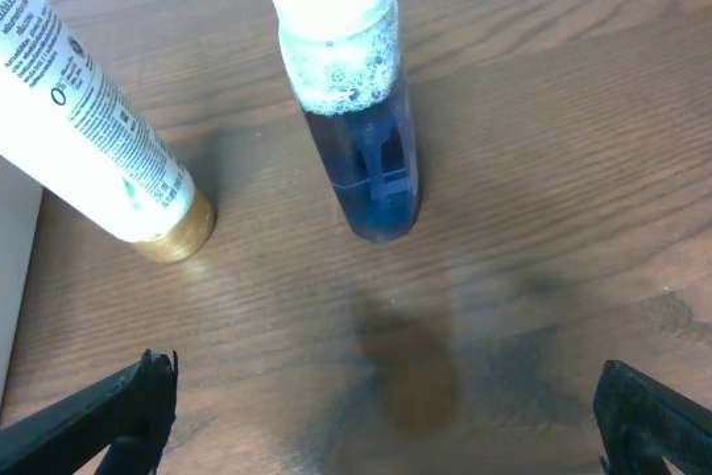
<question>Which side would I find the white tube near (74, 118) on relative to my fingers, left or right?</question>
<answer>left</answer>
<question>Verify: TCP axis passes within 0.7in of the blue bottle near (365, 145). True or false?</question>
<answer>false</answer>
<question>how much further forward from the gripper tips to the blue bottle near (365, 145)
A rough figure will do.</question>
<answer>approx. 9cm</answer>
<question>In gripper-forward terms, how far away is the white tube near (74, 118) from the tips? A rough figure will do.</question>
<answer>approx. 9cm</answer>
